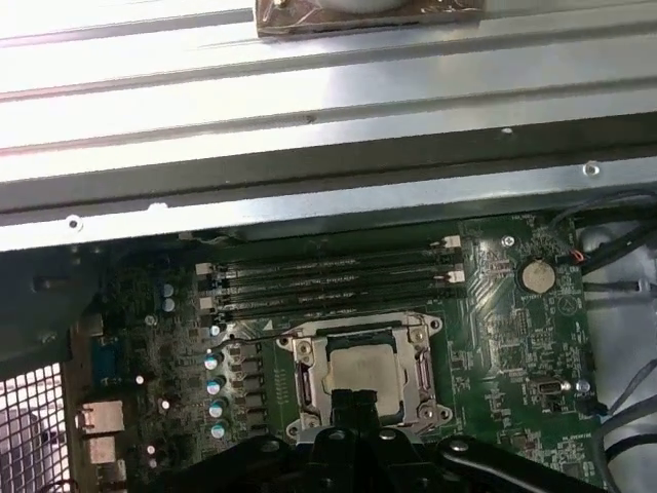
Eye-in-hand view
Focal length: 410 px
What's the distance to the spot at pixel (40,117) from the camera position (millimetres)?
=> 281
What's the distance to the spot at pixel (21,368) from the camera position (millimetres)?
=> 188
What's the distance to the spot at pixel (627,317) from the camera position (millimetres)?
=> 266
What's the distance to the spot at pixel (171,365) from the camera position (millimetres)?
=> 252
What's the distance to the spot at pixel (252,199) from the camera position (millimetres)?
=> 107
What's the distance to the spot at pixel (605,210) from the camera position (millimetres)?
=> 268
